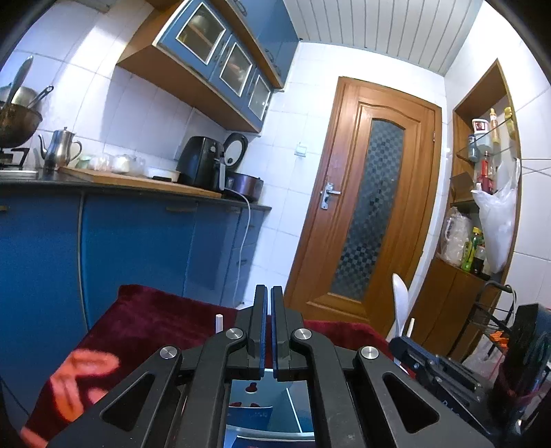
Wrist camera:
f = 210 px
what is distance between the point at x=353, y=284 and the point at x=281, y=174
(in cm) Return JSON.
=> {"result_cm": 92.3}
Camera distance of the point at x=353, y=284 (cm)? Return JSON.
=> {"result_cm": 137.3}
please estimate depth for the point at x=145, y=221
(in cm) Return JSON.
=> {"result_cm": 55.2}
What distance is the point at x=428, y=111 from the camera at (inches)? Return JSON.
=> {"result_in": 42.4}
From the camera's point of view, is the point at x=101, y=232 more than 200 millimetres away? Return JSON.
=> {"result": true}
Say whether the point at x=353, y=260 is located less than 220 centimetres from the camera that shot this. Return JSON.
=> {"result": true}
